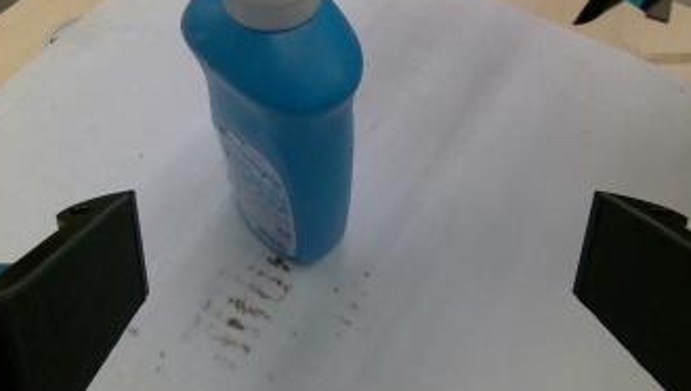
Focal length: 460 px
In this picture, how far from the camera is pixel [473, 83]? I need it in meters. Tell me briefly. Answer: Estimated at 0.370 m.
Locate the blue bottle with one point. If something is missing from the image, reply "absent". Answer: [278, 125]
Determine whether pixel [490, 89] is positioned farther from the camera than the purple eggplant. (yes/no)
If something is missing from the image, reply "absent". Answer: absent
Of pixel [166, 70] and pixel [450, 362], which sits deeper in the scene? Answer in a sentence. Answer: Pixel [166, 70] sits farther back.
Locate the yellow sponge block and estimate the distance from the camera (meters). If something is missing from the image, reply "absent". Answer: absent
